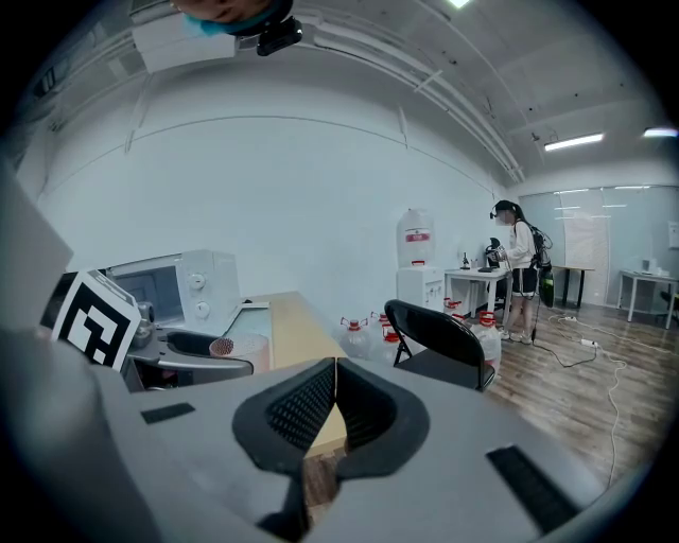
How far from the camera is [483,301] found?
2078mm

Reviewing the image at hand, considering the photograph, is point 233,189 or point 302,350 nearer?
point 302,350

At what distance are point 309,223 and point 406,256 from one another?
827mm

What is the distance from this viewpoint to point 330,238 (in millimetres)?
1133

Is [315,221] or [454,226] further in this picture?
[454,226]

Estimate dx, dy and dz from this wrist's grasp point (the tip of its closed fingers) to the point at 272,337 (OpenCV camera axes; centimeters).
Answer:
(-18.0, 11.8, 30.6)

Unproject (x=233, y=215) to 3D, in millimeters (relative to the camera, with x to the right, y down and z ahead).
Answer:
(-677, -391, 887)

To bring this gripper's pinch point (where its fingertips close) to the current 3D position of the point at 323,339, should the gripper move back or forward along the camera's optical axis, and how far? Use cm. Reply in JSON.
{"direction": "forward", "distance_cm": 30.0}

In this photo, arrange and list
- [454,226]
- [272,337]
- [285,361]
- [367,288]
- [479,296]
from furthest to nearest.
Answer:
[479,296] → [454,226] → [367,288] → [272,337] → [285,361]

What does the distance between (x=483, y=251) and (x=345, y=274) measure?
2.419 metres

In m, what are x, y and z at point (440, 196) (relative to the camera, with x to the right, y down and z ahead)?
(1.167, -0.921, 1.556)

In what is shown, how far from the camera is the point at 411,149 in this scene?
135.9 centimetres

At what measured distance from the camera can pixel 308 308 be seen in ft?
2.232

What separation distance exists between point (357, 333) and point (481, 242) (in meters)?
2.464

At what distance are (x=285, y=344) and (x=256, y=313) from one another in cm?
30.7

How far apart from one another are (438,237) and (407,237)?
633mm

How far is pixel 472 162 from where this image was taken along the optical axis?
1.886 m

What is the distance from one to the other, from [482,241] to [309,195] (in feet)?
8.642

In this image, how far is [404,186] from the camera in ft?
4.424

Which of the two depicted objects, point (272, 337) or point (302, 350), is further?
point (272, 337)

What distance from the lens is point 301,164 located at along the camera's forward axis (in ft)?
3.303

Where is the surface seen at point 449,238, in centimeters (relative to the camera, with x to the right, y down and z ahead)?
(128.9, -45.2, 164.2)

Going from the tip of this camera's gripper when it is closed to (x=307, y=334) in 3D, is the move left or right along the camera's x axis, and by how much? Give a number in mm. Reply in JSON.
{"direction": "left", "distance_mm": 85}

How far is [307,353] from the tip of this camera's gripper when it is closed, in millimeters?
273

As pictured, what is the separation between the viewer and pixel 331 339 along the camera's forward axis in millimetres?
406

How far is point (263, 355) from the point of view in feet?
0.602

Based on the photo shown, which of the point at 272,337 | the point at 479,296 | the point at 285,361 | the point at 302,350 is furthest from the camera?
the point at 479,296
